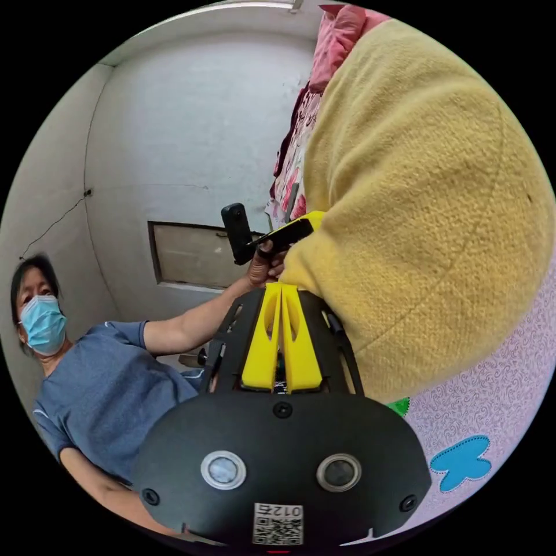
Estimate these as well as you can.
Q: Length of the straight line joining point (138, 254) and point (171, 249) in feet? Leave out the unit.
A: 2.1
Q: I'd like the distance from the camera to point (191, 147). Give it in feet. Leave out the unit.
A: 4.5
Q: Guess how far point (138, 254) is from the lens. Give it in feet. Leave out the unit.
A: 6.7
